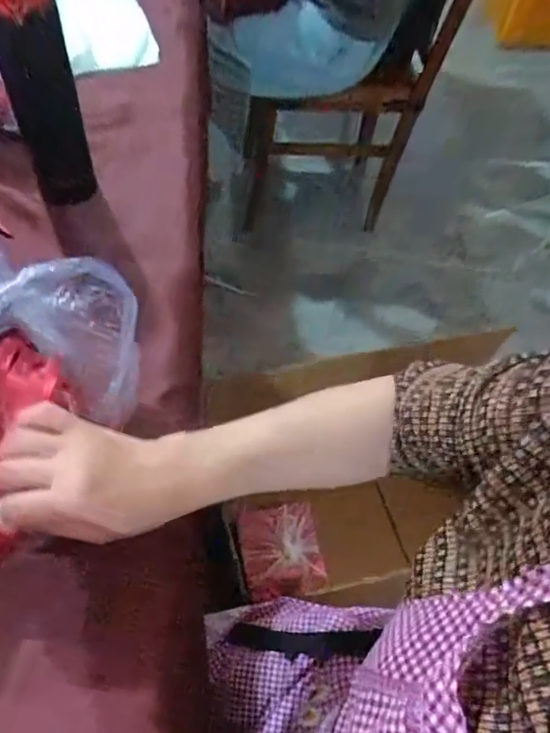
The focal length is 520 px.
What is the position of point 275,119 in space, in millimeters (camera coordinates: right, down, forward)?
(-13, -608, 1475)

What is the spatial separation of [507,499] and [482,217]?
168.7 centimetres

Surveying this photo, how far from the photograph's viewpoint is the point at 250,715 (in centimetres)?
47.5

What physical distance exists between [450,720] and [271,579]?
677 mm

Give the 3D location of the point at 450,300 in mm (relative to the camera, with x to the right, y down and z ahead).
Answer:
(511, -169, 1683)

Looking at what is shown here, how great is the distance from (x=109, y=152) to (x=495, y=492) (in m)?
0.606

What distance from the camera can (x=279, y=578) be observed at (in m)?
0.848

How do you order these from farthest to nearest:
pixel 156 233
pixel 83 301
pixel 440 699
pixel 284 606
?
pixel 156 233, pixel 284 606, pixel 83 301, pixel 440 699

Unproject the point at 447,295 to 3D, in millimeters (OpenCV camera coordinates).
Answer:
(505, -185, 1695)

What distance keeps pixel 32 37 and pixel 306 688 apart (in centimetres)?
64.1

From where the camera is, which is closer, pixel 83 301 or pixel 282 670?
pixel 83 301

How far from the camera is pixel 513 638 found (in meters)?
0.224

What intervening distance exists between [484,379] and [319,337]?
126.8cm

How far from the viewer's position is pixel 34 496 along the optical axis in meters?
0.294

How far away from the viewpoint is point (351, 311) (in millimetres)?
1548

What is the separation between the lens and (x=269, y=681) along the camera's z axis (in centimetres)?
48.9

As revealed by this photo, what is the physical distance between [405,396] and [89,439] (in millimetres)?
224

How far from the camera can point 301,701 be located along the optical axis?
18.18 inches

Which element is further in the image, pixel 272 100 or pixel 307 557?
pixel 272 100

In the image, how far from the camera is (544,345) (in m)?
1.653

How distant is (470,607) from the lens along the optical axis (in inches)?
10.00

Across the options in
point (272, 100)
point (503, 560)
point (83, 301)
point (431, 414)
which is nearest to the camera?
point (503, 560)
